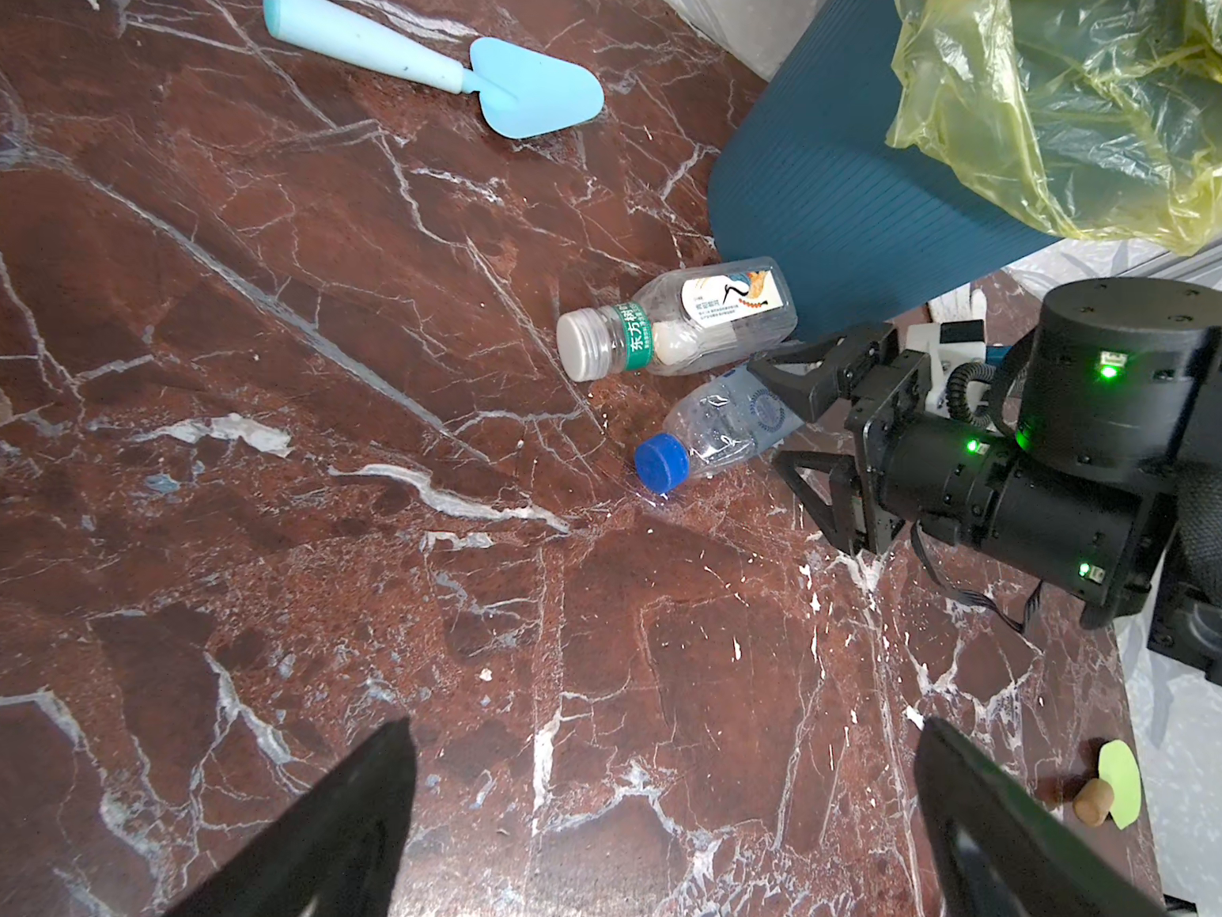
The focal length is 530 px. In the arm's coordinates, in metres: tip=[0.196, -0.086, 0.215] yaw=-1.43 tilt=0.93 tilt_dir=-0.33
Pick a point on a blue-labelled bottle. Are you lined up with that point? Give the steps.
Blue-labelled bottle: pixel (727, 420)
Spot straight below the gripper: (435, 686)
Error right in the image ≈ 0.145 m
Error up in the image ≈ 0.142 m
Image right, in the arm's axes = (cos(yaw), sin(yaw)) = (cos(-1.43), sin(-1.43)) = (0.140, -0.990)
Image up, in the arm's axes = (-sin(yaw), cos(yaw)) = (0.990, 0.140)
Move = error right · image right + error up · image up = 0.145 · (0.140, -0.990) + 0.142 · (0.990, 0.140) = (0.161, -0.124) m
Goal = tip + move = (0.196, -0.086) + (0.161, -0.124) = (0.357, -0.210) m
Length of the move = √(0.161² + (-0.124)²) = 0.203 m
Lined up (within 0.02 m)? 0.203 ≥ 0.02, so no
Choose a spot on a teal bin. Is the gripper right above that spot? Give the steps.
Teal bin: pixel (875, 232)
Spot straight below the gripper: (435, 686)
Error right in the image ≈ 0.217 m
Error up in the image ≈ 0.257 m
Image right, in the arm's axes = (cos(yaw), sin(yaw)) = (cos(-1.43), sin(-1.43)) = (0.140, -0.990)
Image up, in the arm's axes = (-sin(yaw), cos(yaw)) = (0.990, 0.140)
Move = error right · image right + error up · image up = 0.217 · (0.140, -0.990) + 0.257 · (0.990, 0.140) = (0.285, -0.179) m
Goal = tip + move = (0.196, -0.086) + (0.285, -0.179) = (0.481, -0.265) m
Length of the move = √(0.285² + (-0.179)²) = 0.337 m
Lined up (within 0.02 m)? 0.337 ≥ 0.02, so no
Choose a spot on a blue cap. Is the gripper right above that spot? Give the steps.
Blue cap: pixel (659, 456)
Spot straight below the gripper: (435, 686)
Error right in the image ≈ 0.103 m
Error up in the image ≈ 0.117 m
Image right, in the arm's axes = (cos(yaw), sin(yaw)) = (cos(-1.43), sin(-1.43)) = (0.140, -0.990)
Image up, in the arm's axes = (-sin(yaw), cos(yaw)) = (0.990, 0.140)
Move = error right · image right + error up · image up = 0.103 · (0.140, -0.990) + 0.117 · (0.990, 0.140) = (0.130, -0.086) m
Goal = tip + move = (0.196, -0.086) + (0.130, -0.086) = (0.326, -0.172) m
Length of the move = √(0.130² + (-0.086)²) = 0.156 m
Lined up (within 0.02 m)? 0.156 ≥ 0.02, so no
